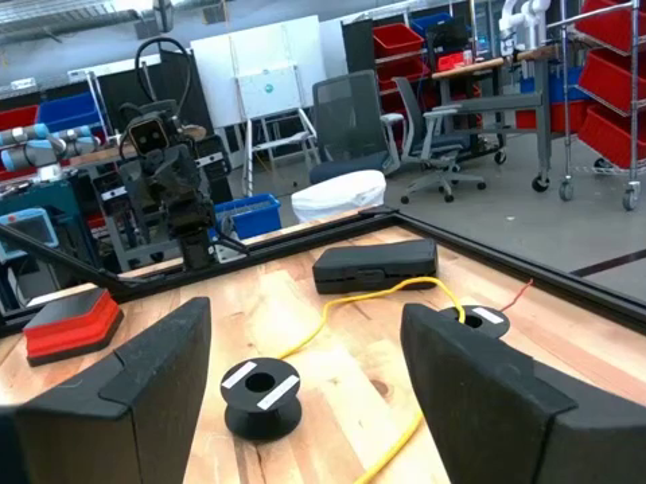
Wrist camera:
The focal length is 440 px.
Prompt: Need depth of the small round black plastic reel at (261, 381) from the camera.
Response: about 379 millimetres

Prompt: Does the small round black plastic reel at (261, 381) measure wider than 120 millimetres across? Return a boolean.
Response: false

